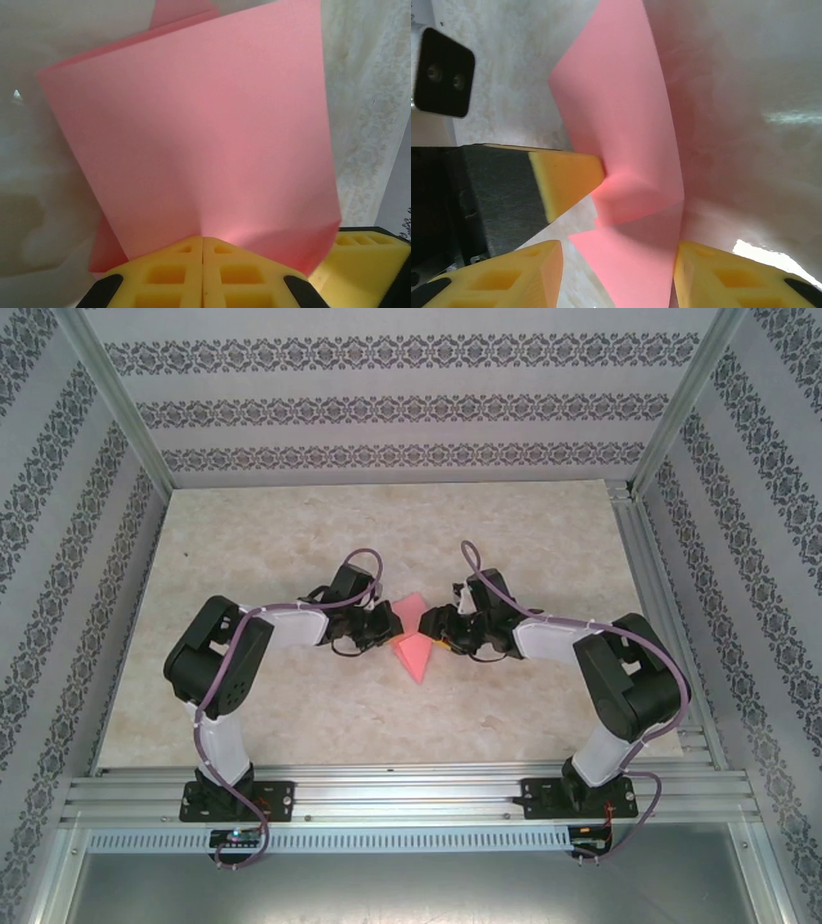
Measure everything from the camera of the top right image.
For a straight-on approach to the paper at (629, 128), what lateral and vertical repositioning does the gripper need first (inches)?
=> 0.3 inches to the right and 1.0 inches up, roughly.
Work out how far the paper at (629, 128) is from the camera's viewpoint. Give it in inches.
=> 5.4 inches or so.
